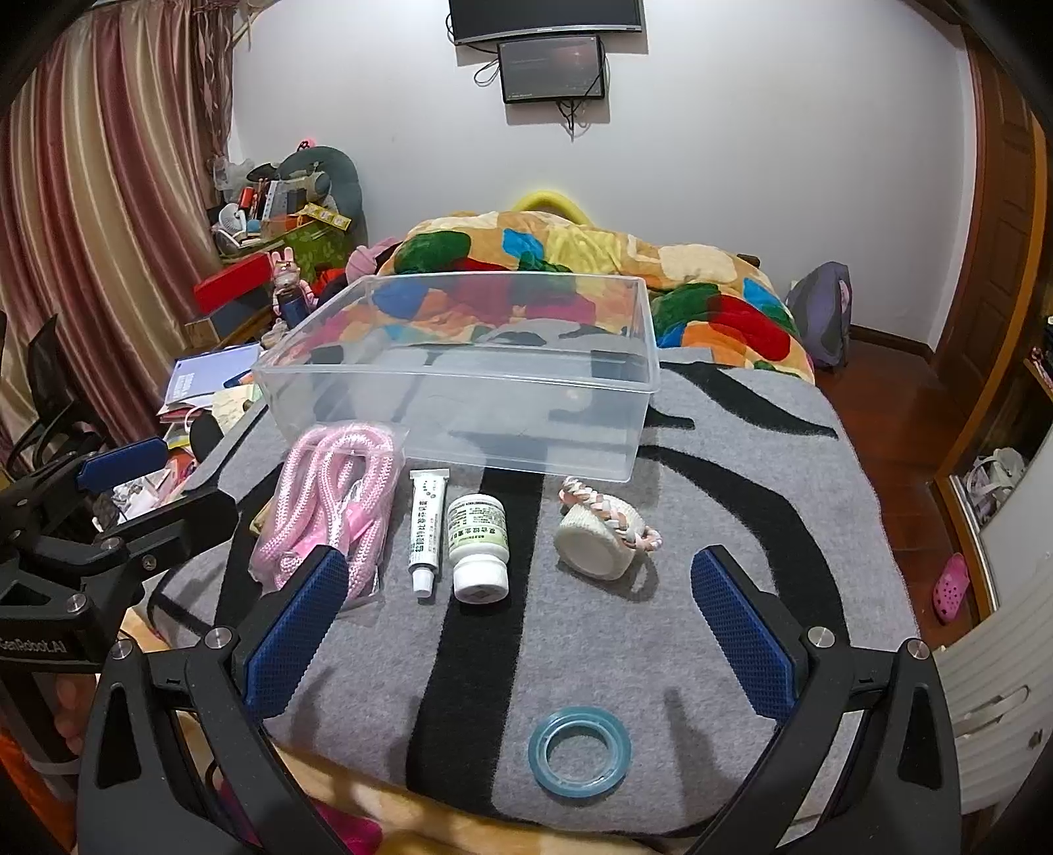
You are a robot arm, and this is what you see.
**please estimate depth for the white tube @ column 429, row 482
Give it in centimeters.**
About 23.6cm.

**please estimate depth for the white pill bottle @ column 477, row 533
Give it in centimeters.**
About 18.4cm.

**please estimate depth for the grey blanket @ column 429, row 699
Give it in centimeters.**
About 14.8cm.

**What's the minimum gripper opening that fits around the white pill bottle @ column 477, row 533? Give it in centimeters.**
My estimate is 2.7cm.

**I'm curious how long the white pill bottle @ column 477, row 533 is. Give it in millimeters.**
My estimate is 54mm.

